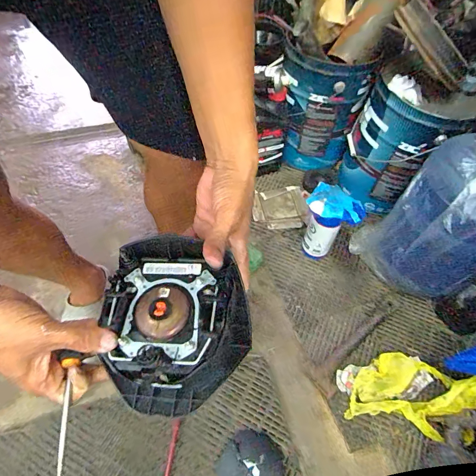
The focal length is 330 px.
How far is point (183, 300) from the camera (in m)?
0.32
